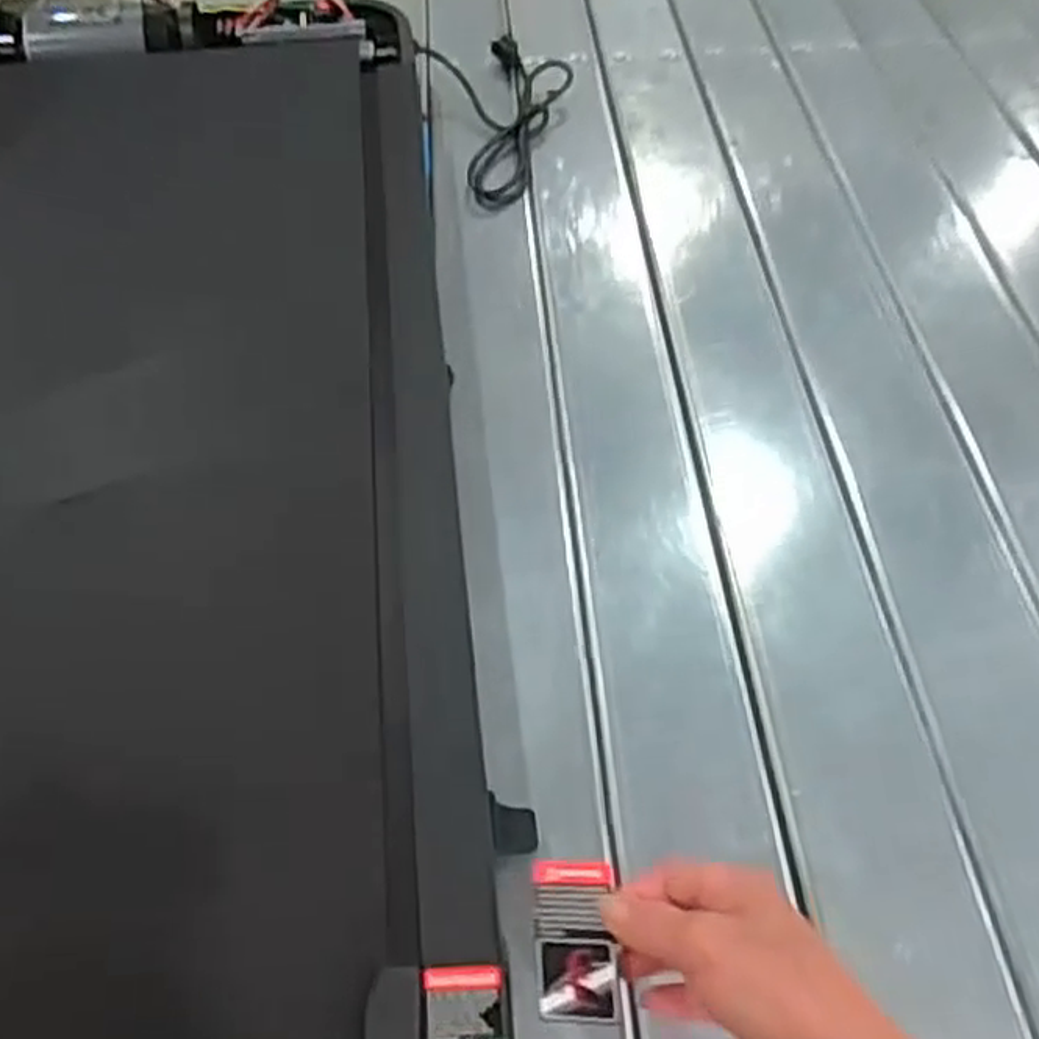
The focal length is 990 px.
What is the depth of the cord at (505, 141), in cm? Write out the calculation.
Endpoints: (502, 33), (501, 209)
Physical span ≈ 19.0 cm
Span in the image = √((502 - 501)² + (209 - 33)²) = 176 px
Distance = focal length × physical span / span in the image = 990 × 19.0 / 176 = 106.9 cm
